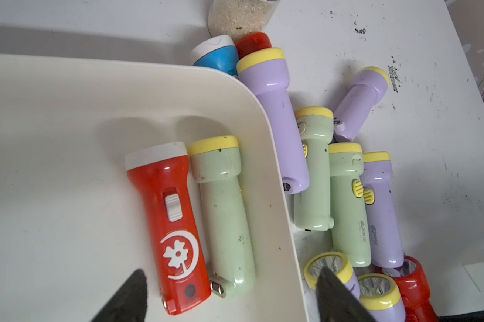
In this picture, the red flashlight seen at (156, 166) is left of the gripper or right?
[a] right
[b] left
[b] left
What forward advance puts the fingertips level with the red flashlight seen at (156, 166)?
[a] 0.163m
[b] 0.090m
[b] 0.090m
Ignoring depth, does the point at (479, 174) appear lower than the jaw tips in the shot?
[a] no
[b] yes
[a] no
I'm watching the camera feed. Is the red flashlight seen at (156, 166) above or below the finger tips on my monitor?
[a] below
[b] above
[b] above
